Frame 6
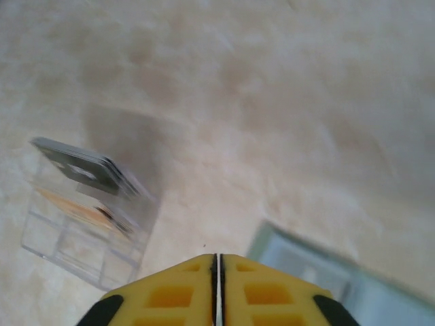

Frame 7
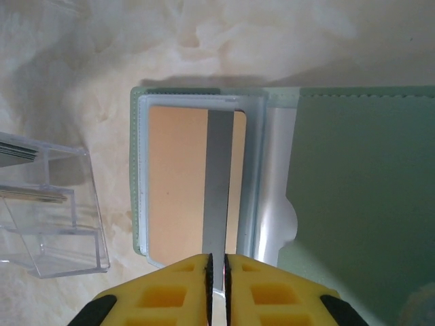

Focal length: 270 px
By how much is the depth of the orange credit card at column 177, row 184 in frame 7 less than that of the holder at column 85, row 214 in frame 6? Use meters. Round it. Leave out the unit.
0.10
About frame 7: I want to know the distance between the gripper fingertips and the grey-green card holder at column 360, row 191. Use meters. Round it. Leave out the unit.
0.05
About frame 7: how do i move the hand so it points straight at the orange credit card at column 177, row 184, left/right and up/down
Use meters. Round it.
0.02 left; 0.01 up
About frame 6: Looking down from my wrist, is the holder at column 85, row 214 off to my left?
yes
